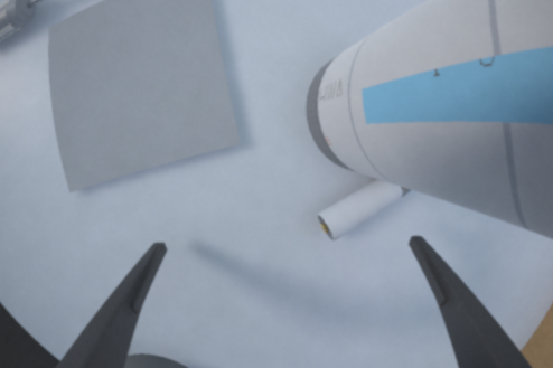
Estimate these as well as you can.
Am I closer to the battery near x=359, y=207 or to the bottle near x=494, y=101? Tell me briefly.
Nearer: the battery
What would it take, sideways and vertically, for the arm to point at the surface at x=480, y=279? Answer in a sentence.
The offset is 17.8 cm to the right and 9.2 cm down.
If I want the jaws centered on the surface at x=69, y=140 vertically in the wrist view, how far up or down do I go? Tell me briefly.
4.2 cm up relative to the gripper axis.
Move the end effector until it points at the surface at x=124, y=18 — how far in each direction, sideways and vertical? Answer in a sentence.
Slide 6.9 cm to the left and 9.0 cm up.
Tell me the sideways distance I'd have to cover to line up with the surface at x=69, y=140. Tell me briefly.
From here, 9.4 cm to the left.
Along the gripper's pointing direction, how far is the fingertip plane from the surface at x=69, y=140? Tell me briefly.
1.1 cm in the pointing direction.
